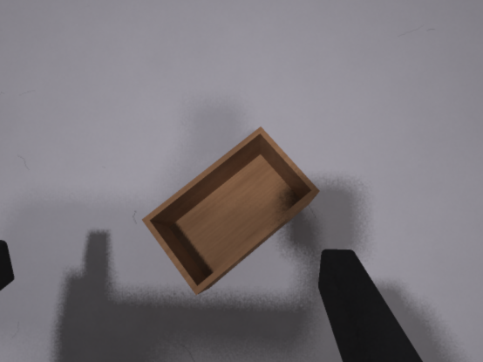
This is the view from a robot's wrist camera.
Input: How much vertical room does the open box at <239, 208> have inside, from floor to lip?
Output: About 2.8 cm.
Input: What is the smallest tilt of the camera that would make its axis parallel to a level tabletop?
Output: About 75°.
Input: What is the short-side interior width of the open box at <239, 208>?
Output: About 3.4 cm.
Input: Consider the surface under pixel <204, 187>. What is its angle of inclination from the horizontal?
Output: About 90°.
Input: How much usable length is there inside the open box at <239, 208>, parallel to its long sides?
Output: About 6.1 cm.
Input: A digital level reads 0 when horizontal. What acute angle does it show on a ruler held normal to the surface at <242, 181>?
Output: About 90°.
